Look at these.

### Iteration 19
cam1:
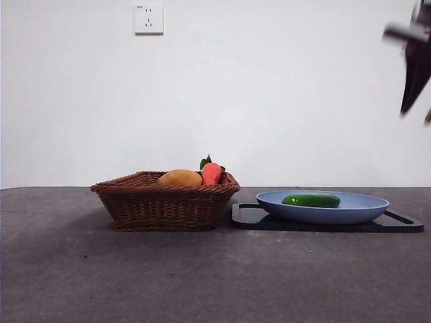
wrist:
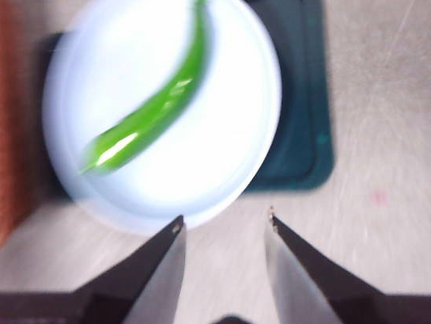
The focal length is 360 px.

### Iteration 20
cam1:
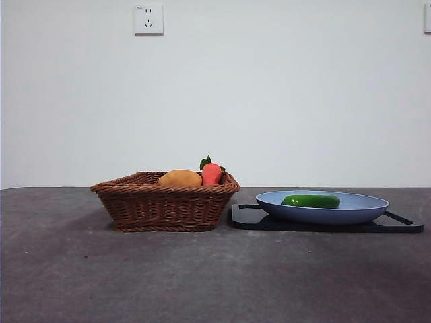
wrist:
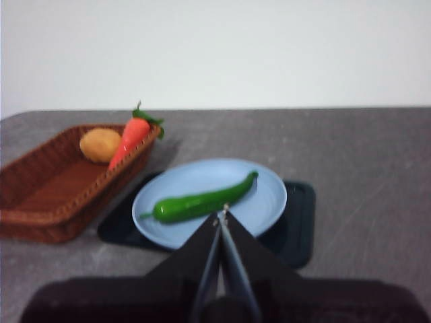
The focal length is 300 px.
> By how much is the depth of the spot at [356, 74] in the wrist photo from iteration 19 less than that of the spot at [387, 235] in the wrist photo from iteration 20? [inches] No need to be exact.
4 inches.
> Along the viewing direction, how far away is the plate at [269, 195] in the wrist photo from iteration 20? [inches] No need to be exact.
16 inches.
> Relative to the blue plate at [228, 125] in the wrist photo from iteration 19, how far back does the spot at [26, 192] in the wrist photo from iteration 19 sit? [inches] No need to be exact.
3 inches.
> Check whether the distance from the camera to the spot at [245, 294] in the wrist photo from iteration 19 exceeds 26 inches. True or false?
False.
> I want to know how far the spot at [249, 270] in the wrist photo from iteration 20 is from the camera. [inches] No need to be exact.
3 inches.
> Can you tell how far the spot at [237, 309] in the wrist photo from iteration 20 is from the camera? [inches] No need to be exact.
3 inches.
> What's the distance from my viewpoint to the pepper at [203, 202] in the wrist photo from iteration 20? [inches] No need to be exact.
15 inches.
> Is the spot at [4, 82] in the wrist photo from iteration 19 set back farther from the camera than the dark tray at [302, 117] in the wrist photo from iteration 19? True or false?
True.
